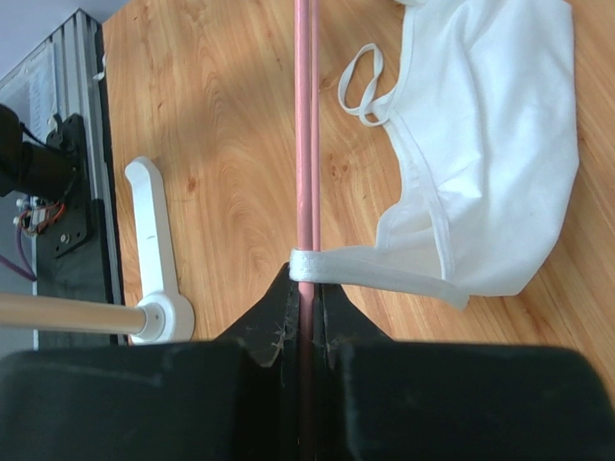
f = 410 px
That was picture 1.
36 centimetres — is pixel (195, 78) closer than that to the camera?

Nope

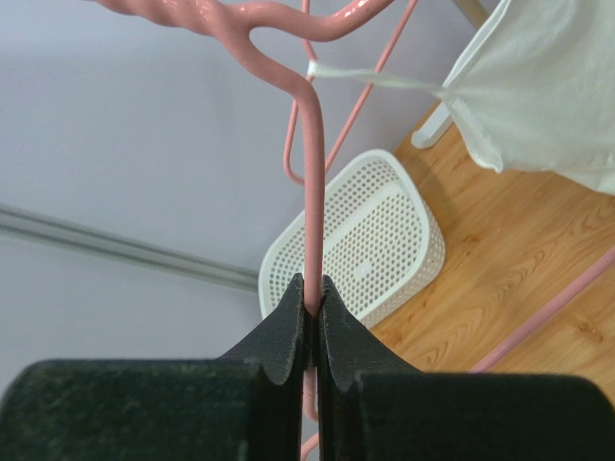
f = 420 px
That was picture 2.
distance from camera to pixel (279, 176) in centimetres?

69.9 centimetres

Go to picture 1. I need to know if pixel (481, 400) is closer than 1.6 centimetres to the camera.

Nope

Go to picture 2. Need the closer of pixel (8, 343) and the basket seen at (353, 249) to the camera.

Pixel (8, 343)

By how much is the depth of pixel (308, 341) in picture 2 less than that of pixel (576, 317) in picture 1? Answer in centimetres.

16.4 centimetres

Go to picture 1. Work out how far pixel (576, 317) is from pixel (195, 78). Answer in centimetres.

44.2 centimetres

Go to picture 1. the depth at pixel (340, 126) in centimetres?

37.1 centimetres

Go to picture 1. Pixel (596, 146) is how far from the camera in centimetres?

27.0 centimetres

